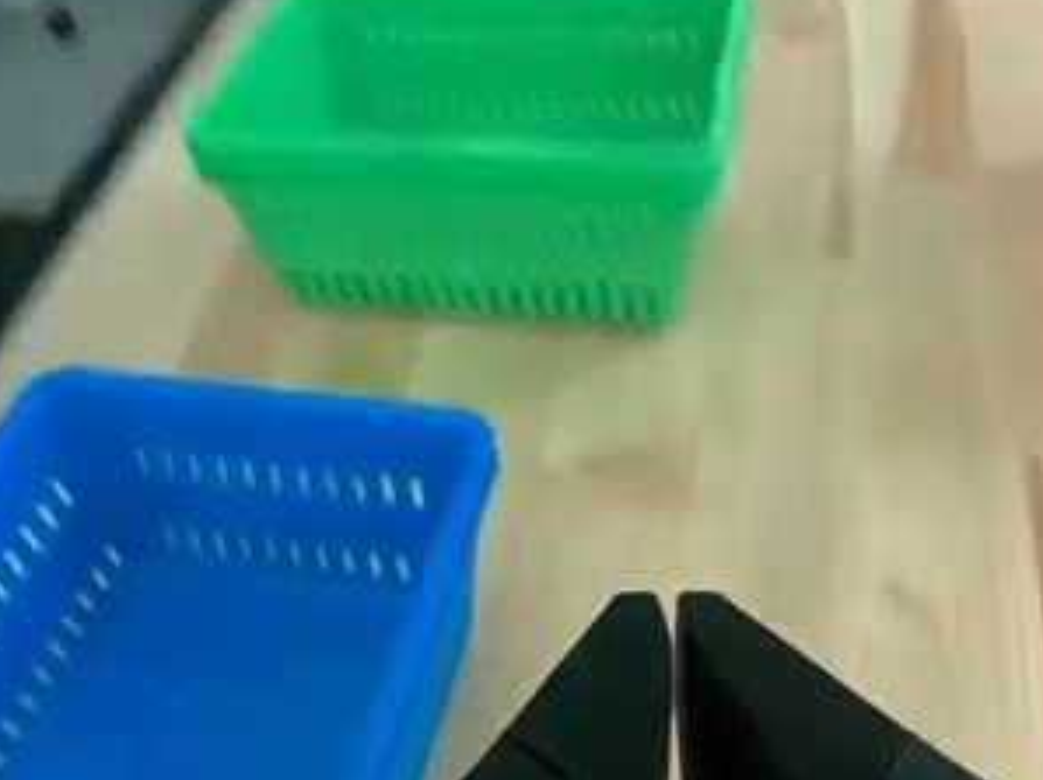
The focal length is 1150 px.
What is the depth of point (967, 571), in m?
0.289
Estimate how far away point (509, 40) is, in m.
0.386
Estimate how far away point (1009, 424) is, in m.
0.319
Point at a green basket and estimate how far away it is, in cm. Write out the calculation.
Position in the image: (463, 173)
Edges: (195, 115), (729, 146)
Size in pixels = sqrt((729 - 195)^2 + (146 - 115)^2) = 535 px
Actual size ≈ 15.3 cm
Distance from the camera = focal length * actual size / size in pixels = 1150 * 15.3 / 535 = 32.9 cm
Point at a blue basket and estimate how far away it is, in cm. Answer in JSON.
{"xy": [120, 697], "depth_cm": 27.5}
